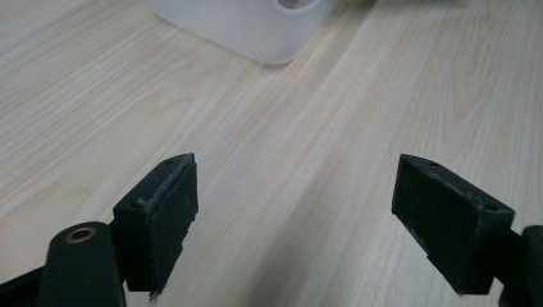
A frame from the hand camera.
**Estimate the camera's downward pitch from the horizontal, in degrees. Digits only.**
59

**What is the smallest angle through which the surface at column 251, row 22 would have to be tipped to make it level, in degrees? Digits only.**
84

